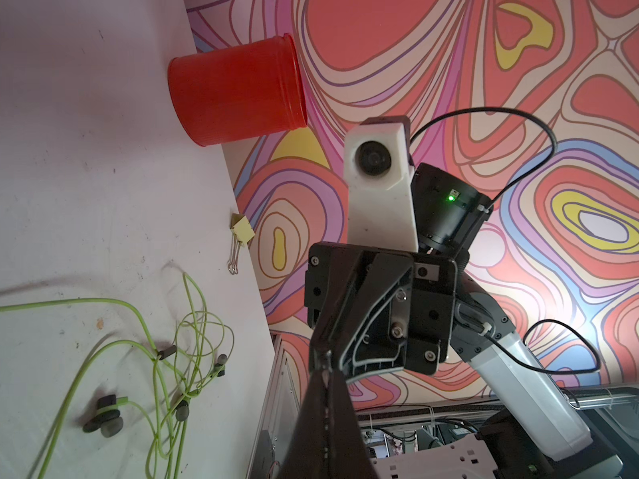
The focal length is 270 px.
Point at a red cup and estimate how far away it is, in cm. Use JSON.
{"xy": [237, 92], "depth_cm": 32.5}
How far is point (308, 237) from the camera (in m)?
0.570
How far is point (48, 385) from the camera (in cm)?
15.8
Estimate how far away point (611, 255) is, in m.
0.567
